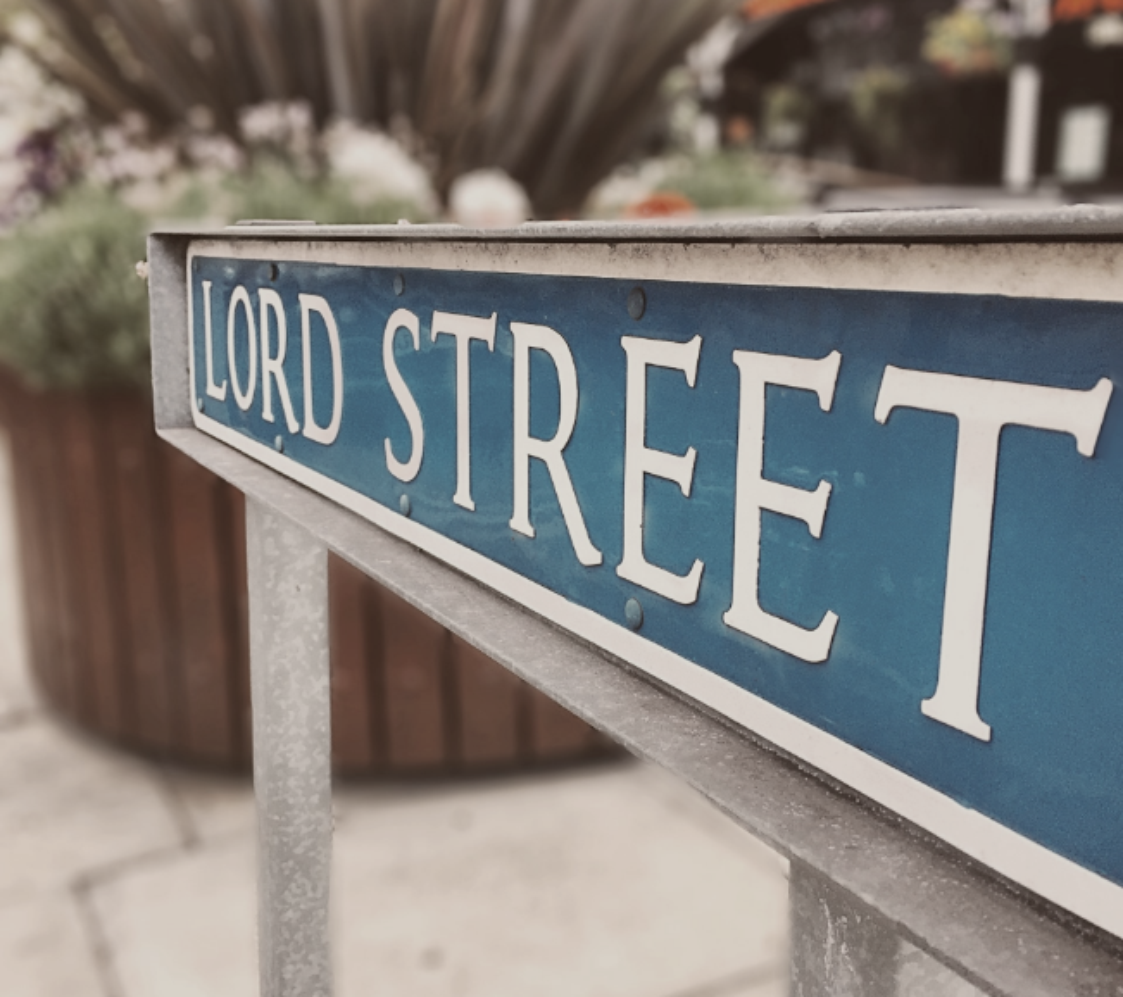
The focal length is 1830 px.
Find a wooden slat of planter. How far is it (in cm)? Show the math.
Position in the image: (142, 575)
Edge pixels: (128, 395), (159, 751)
Size in pixels = √((159 - 128)² + (751 - 395)²) = 357 px
True size ≈ 47.5 cm
Depth = focal length · true size / size in pixels = 1830 · 47.5 / 357 = 243.5 cm
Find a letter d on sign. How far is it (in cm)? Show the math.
Position in the image: (307, 369)
Edge pixels: (316, 295), (326, 445)
Size in pixels = √((326 - 316)² + (445 - 295)²) = 150 px
True size ≈ 9.5 cm
Depth = focal length · true size / size in pixels = 1830 · 9.5 / 150 = 115.9 cm
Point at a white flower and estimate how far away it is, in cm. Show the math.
Position in the image: (376, 166)
Edge pixels: (325, 135), (435, 202)
Size in pixels = √((435 - 325)² + (202 - 135)²) = 129 px
True size ≈ 17.8 cm
Depth = focal length · true size / size in pixels = 1830 · 17.8 / 129 = 252.5 cm
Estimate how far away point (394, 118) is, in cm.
309.6
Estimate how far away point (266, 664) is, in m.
1.189
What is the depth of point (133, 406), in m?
2.378
